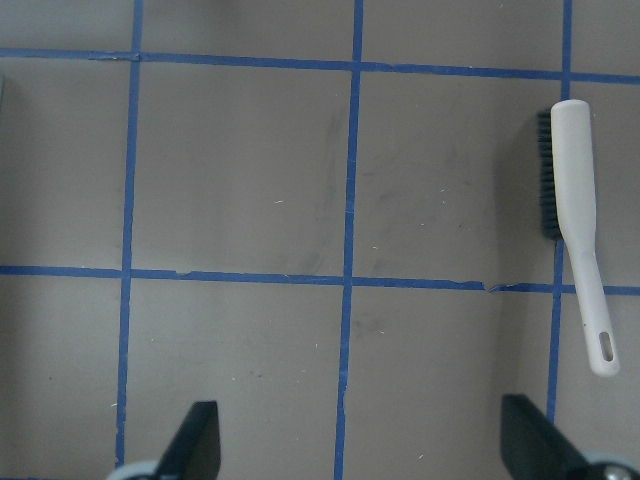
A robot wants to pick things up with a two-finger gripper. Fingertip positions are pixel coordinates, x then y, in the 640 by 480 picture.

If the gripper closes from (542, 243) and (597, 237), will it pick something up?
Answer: Yes

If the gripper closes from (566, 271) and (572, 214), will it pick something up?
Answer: No

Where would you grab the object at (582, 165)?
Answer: [[533, 228], [599, 227]]

